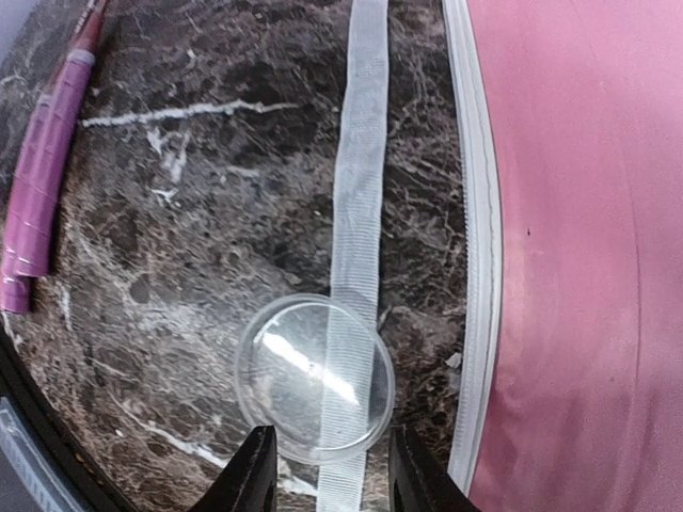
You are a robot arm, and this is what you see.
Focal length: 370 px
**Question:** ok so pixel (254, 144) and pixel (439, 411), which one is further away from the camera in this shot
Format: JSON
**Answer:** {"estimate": "pixel (254, 144)"}

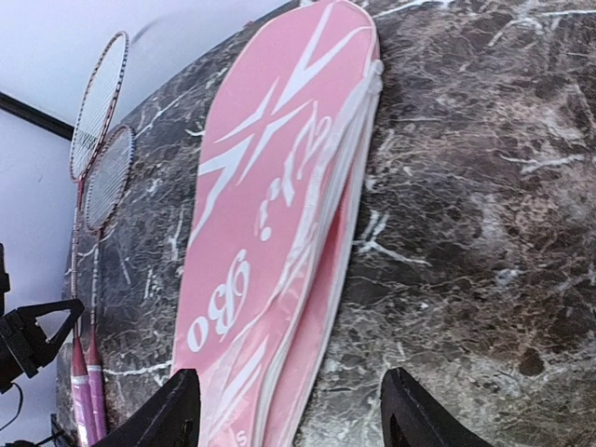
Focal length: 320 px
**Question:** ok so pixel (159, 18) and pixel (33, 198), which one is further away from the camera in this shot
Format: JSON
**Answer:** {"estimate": "pixel (33, 198)"}

